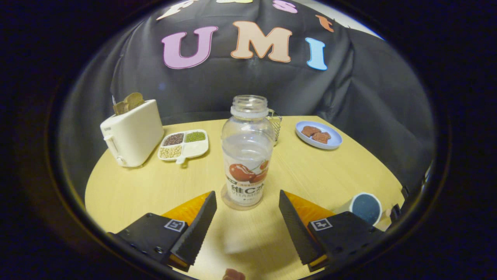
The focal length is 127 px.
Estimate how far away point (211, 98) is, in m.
0.573
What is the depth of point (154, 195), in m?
0.184
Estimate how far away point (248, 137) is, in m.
0.121
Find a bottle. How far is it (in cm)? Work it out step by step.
Location: (248, 155)
Opposite edges: (222, 152), (272, 152)
Apparent size = 272 − 222 = 50 px
Real size ≈ 5.2 cm
Distance = focal length × real size ÷ apparent size = 127 × 5.2 ÷ 50 = 13.2 cm
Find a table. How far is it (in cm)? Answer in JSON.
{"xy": [310, 171], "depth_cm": 29.2}
